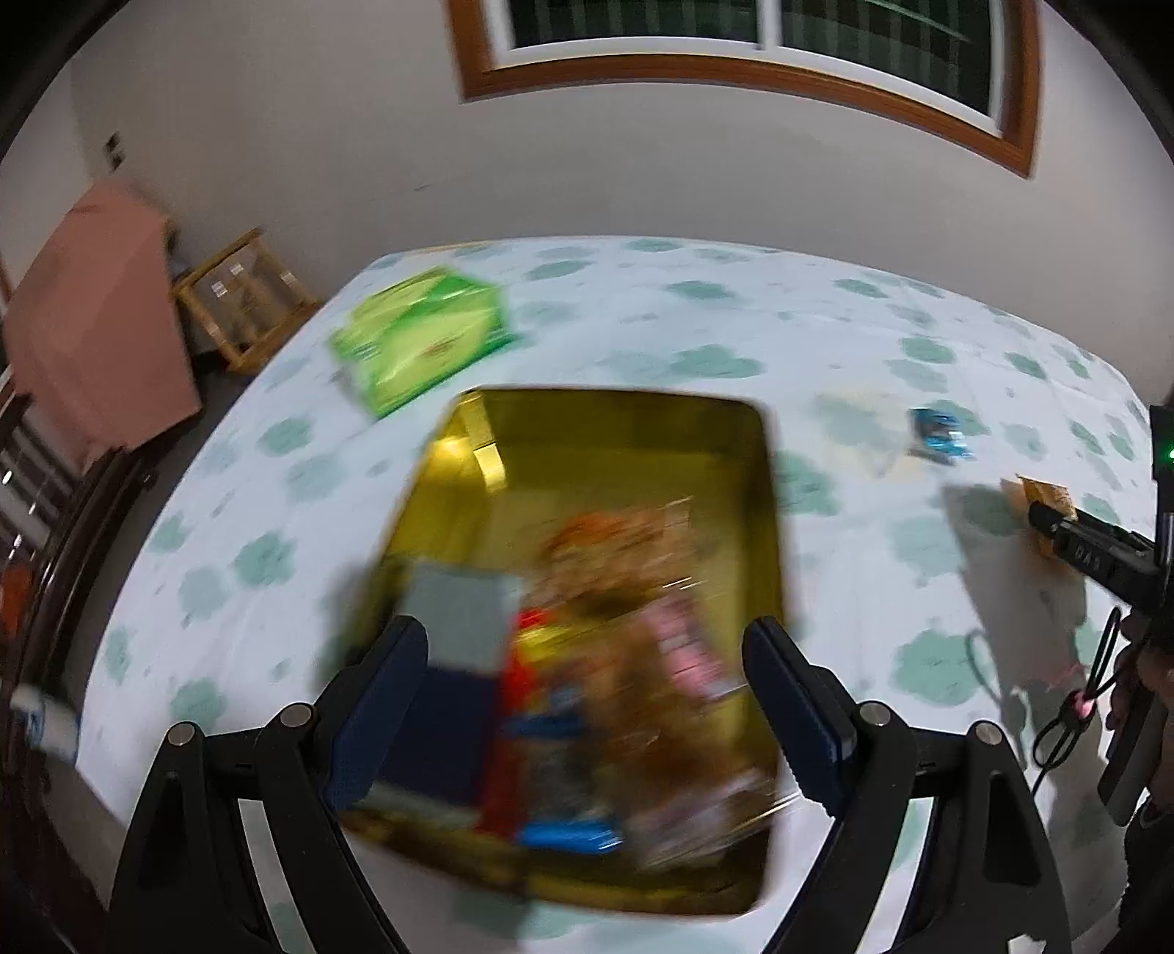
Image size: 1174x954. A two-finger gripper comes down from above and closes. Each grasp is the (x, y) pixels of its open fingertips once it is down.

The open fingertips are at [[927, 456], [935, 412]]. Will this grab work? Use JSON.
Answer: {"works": true}

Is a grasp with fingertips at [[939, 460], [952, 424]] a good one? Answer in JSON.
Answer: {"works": true}

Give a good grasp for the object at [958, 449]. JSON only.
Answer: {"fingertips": [[938, 468], [941, 410]]}

